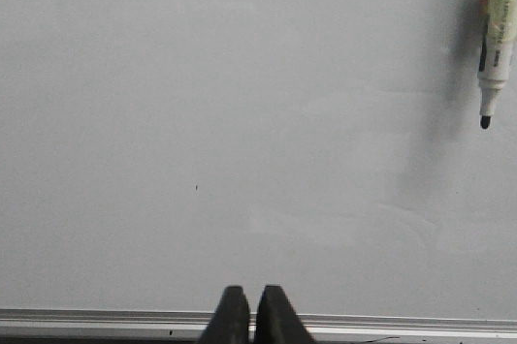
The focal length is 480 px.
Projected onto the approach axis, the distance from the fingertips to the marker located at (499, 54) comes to 15.0 cm.
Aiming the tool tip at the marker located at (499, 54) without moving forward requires 12.5 cm to the right and 4.8 cm up.
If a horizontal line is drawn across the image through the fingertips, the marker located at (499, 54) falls above it.
